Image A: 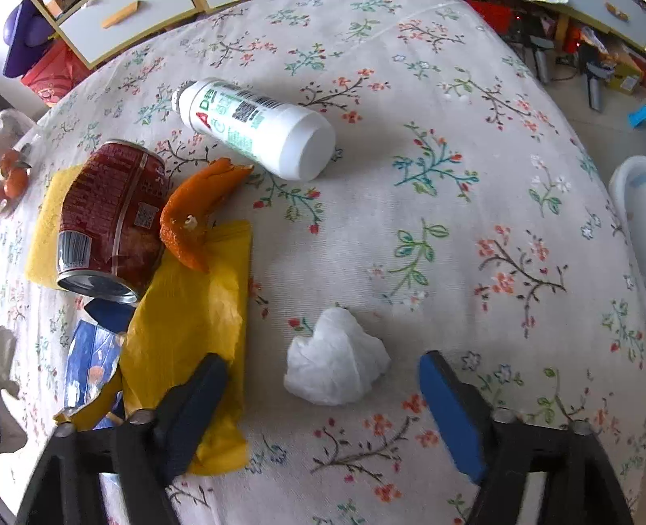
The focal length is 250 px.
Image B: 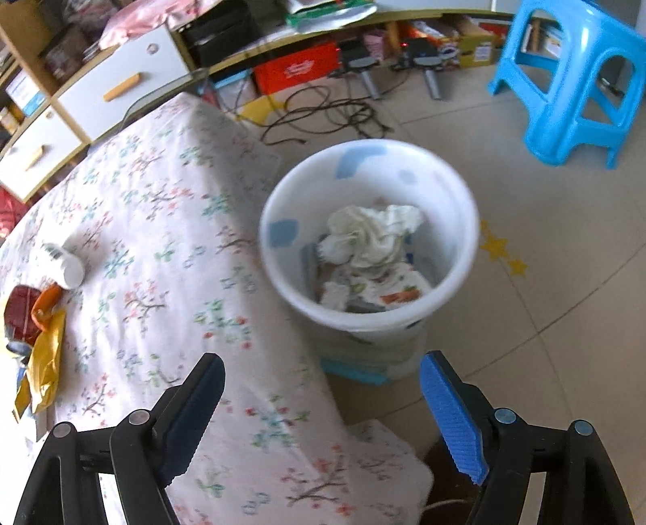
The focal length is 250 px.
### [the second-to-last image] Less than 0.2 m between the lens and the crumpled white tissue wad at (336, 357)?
yep

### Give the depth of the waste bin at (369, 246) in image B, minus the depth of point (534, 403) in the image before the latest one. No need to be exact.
0.21 m

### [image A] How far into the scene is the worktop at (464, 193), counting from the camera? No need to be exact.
0.12 m

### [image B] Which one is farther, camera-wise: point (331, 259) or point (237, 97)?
point (237, 97)

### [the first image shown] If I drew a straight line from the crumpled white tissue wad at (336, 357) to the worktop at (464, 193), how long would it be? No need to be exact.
0.09 m

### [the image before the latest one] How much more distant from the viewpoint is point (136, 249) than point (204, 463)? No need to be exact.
0.03 m

